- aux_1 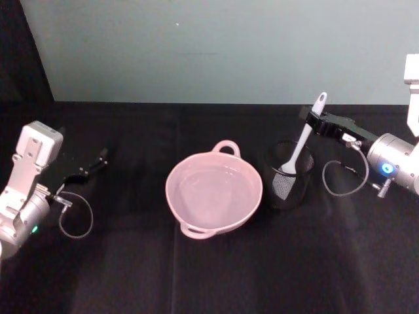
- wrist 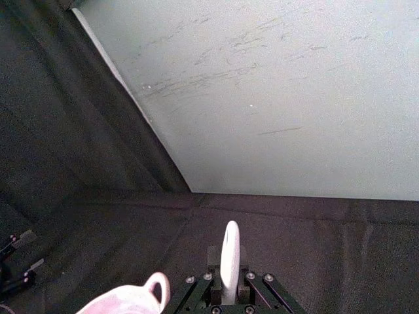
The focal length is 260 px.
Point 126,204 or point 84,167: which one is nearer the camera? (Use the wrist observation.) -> point 126,204
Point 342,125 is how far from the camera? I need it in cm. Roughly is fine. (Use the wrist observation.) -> 62 cm
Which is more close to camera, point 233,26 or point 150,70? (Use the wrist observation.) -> point 233,26
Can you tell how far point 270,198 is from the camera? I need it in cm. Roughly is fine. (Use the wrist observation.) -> 42 cm
